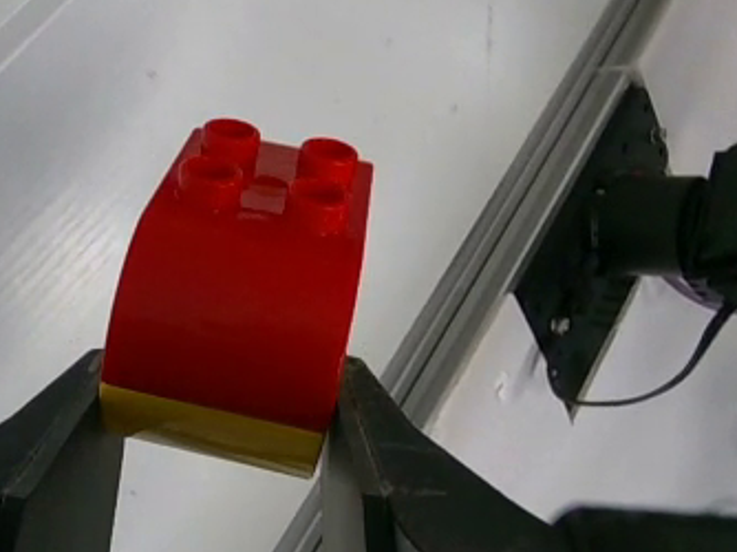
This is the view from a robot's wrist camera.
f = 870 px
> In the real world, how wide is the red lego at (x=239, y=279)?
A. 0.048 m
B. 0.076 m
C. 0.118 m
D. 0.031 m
D.
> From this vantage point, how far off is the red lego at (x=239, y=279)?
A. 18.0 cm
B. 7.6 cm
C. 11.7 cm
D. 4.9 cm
C.
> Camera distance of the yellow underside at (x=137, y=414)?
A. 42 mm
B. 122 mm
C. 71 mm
B.
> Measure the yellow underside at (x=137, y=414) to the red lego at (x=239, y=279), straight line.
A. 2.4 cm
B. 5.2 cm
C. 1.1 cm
A.
